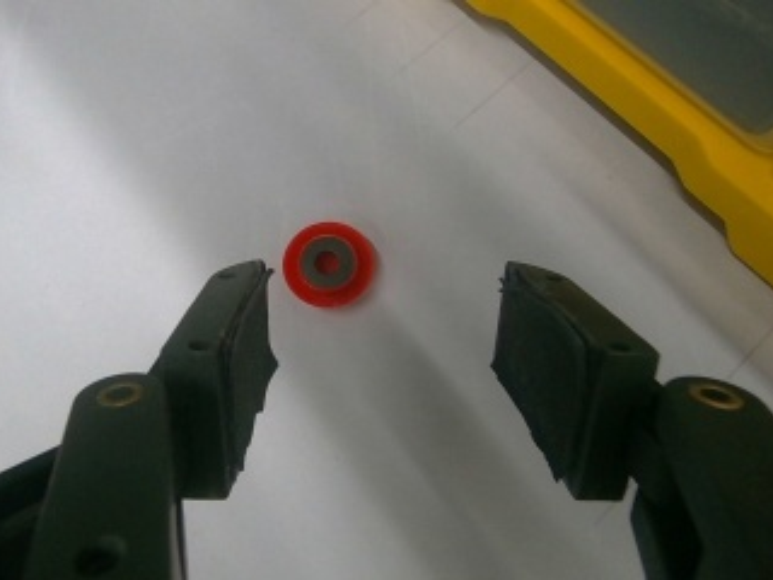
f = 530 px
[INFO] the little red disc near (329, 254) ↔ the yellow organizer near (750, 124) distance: 13 cm
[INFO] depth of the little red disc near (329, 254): 17 cm
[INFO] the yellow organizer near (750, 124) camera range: 15 cm
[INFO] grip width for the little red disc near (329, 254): 3 cm
